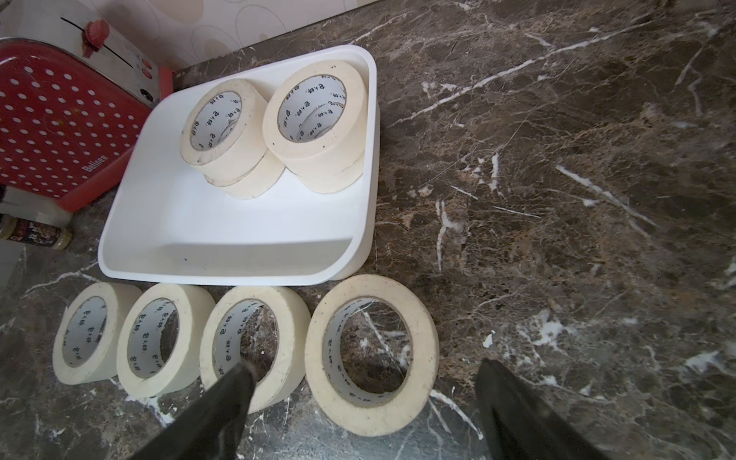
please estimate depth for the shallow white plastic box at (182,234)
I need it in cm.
Estimated at 38.1cm.

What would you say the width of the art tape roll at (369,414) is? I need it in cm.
I'd estimate 11.4cm.

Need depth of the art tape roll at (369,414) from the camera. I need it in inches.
Looks like 7.9in.

